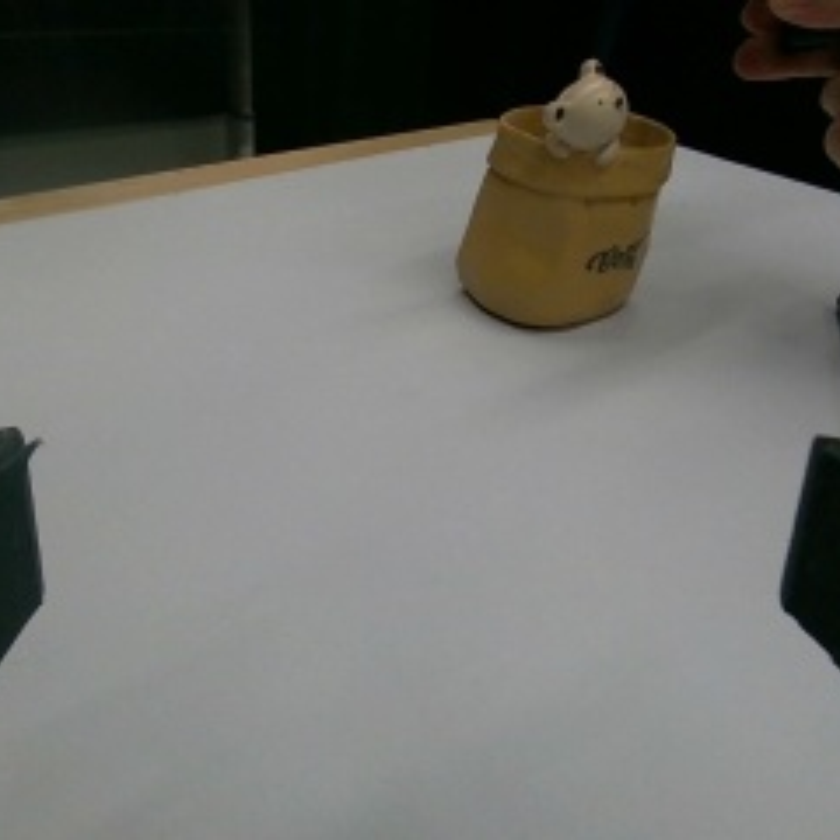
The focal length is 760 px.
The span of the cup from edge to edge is 7.5 cm.
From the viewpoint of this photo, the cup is 30.7 cm away.
